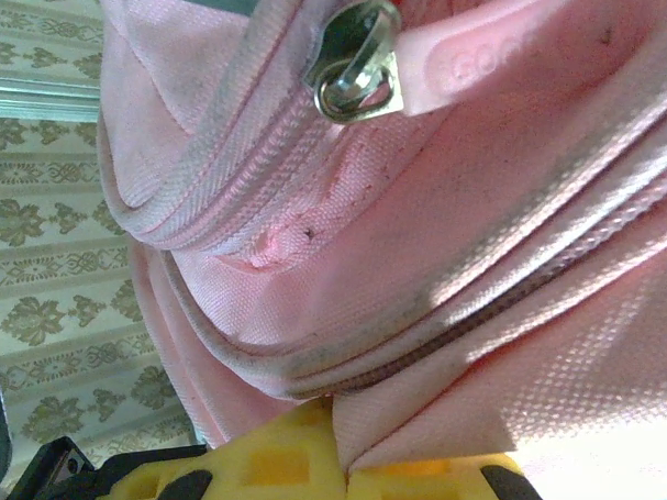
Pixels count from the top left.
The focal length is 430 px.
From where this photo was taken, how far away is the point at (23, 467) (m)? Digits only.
0.555
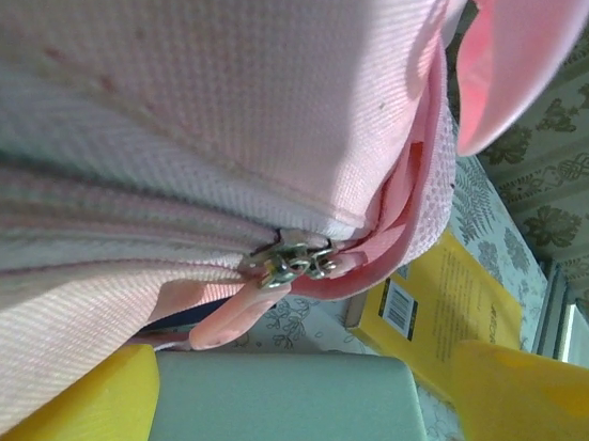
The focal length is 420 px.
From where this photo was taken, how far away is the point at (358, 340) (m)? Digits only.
0.291
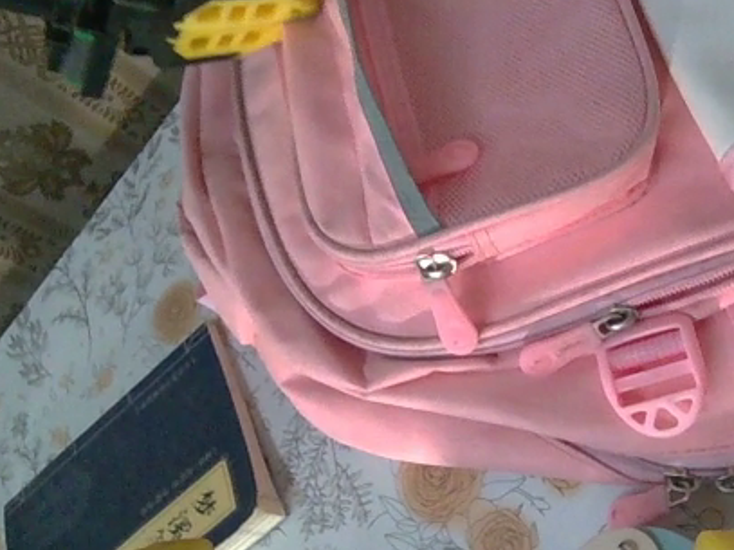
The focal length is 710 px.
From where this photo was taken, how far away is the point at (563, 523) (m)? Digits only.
0.263
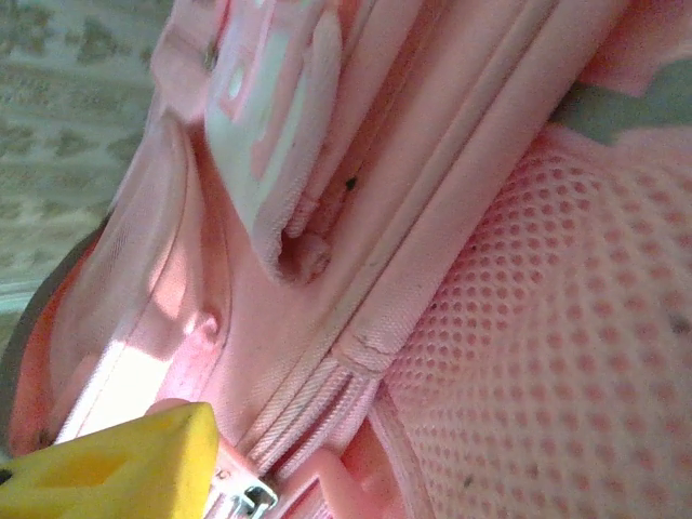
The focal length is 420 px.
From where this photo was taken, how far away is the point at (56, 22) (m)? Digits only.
0.327
